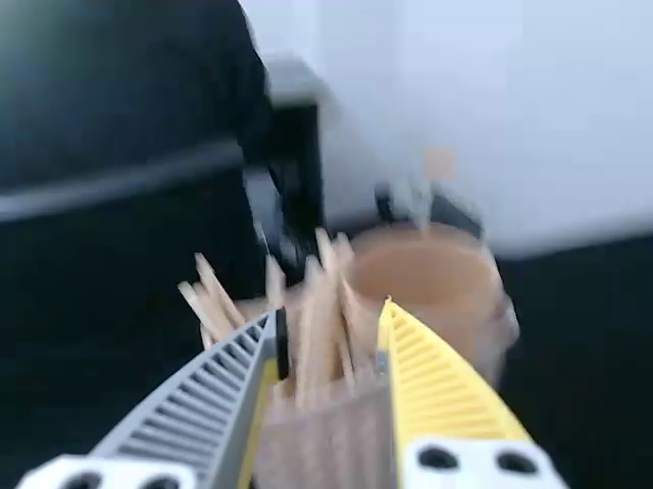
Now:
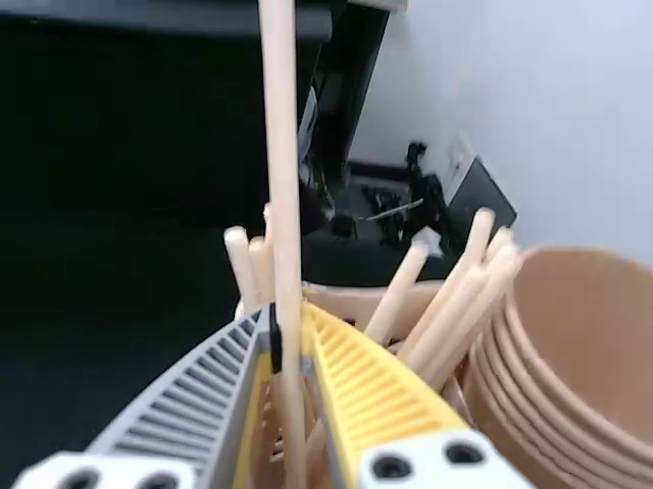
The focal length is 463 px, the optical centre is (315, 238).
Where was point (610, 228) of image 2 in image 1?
[557, 198]
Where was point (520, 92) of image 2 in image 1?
[442, 115]
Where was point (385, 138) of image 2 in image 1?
[351, 192]
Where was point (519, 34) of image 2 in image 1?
[422, 70]
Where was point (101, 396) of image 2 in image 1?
hidden
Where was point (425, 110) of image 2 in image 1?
[376, 156]
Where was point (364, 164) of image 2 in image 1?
[343, 221]
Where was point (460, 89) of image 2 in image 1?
[396, 129]
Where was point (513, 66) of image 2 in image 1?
[429, 97]
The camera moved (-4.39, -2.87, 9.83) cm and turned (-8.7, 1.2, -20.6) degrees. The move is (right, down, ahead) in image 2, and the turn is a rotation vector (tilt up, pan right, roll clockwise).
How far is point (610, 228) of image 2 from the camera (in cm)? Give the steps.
Same point in image 1: (557, 198)
Lens distortion: small
With the camera's turn undone = (557, 198) rotated by (8.7, -1.2, 20.6) degrees = (558, 215)
Shift in x = 558 − 610 = -52 px
Pixels from centre = 558 − 315 = 243 px
Depth = (focal length × move right − pixels from centre × move ahead) ÷ shift = (463 × (-4.39) − 243 × 9.83) ÷ (-52) = (-2032.57 − 2388.69) ÷ (-52) = -4421.26 ÷ (-52) = 85.0 cm
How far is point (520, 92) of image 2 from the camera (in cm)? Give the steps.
Same point in image 1: (442, 115)
Lens distortion: small
With the camera's turn undone = (442, 115) rotated by (8.7, -1.2, 20.6) degrees = (487, 93)
Shift in x = 487 − 520 = -33 px
Pixels from centre = 487 − 315 = 172 px
Depth = (focal length × move right − pixels from centre × move ahead) ÷ shift = (463 × (-4.39) − 172 × 9.83) ÷ (-33) = (-2032.57 − 1690.76) ÷ (-33) = -3723.33 ÷ (-33) = 112.8 cm
